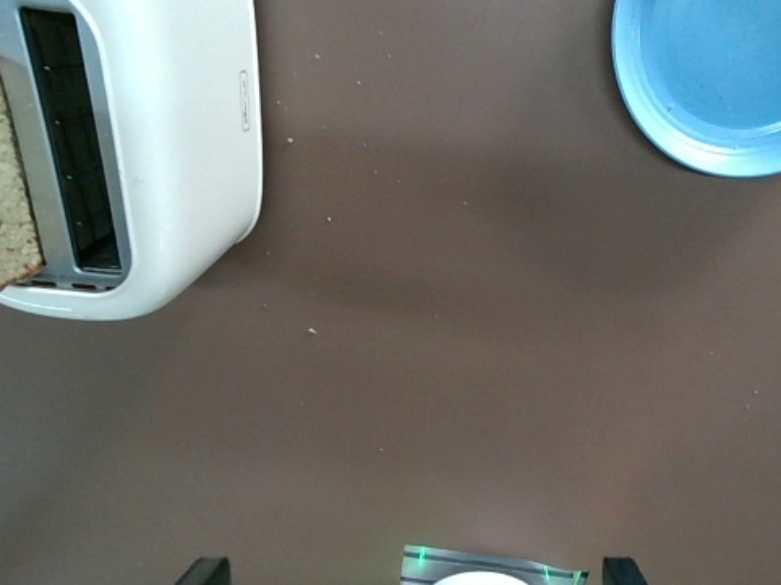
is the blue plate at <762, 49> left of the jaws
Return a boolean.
False
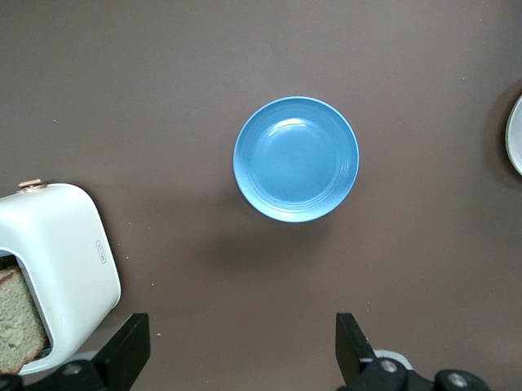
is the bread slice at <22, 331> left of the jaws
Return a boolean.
True
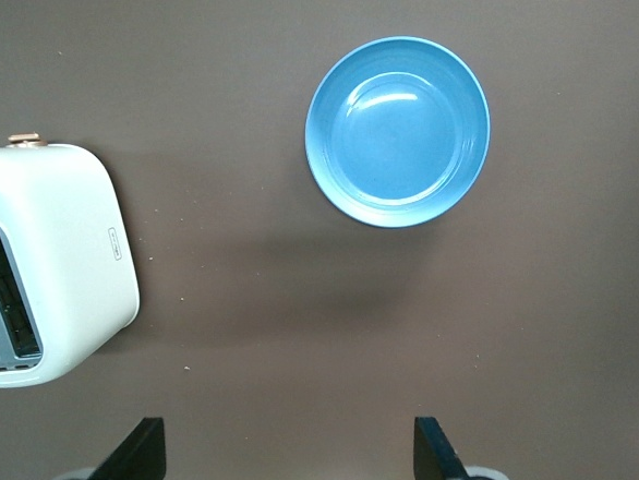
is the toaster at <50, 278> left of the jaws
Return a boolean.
True
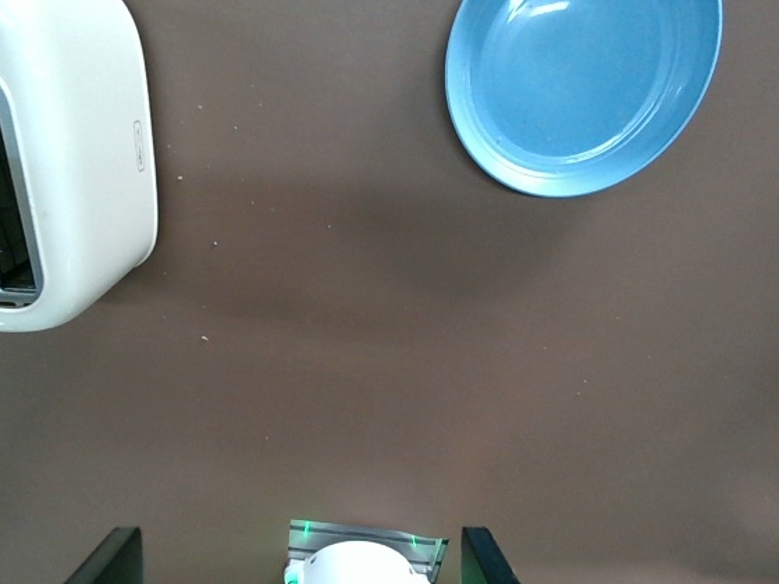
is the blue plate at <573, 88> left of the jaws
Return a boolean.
False
